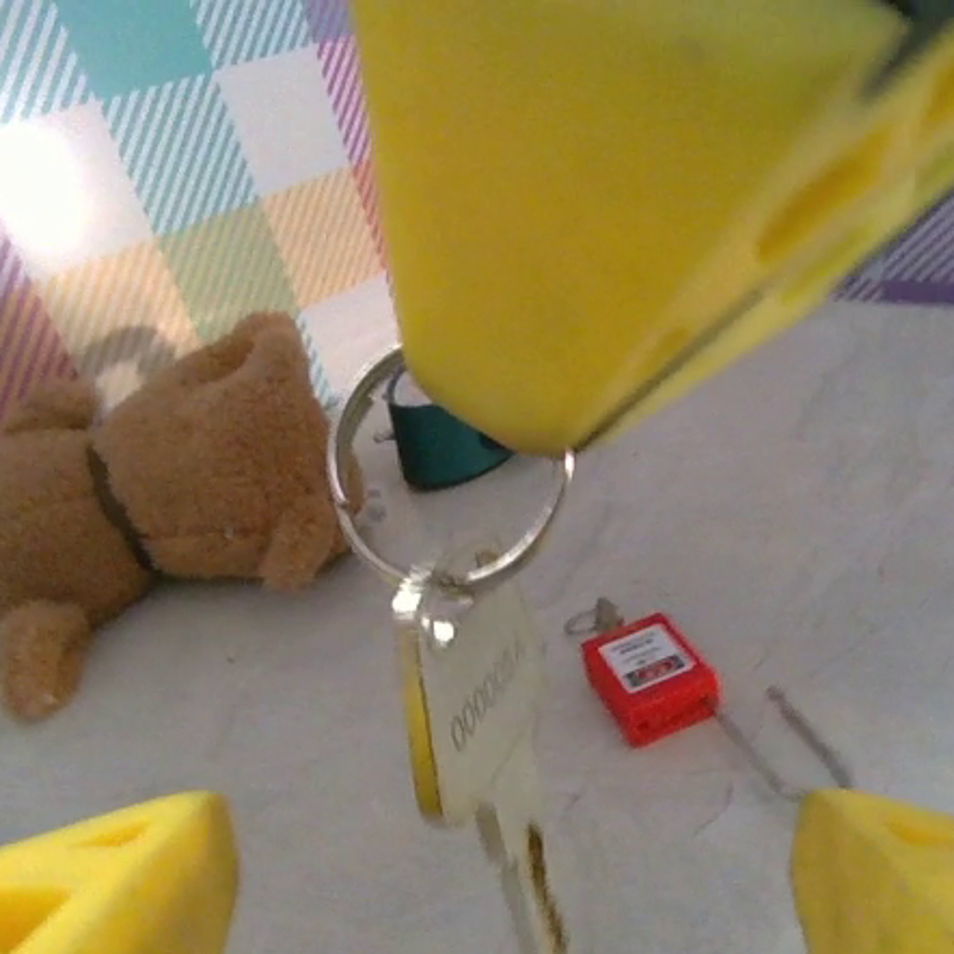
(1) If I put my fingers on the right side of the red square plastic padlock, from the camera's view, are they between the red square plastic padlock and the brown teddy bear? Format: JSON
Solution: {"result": "no"}
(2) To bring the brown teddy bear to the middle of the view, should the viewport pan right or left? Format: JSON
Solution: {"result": "left"}
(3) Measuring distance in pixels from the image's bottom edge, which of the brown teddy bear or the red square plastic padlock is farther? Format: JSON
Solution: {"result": "the brown teddy bear"}
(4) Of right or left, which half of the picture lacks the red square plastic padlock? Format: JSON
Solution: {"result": "left"}
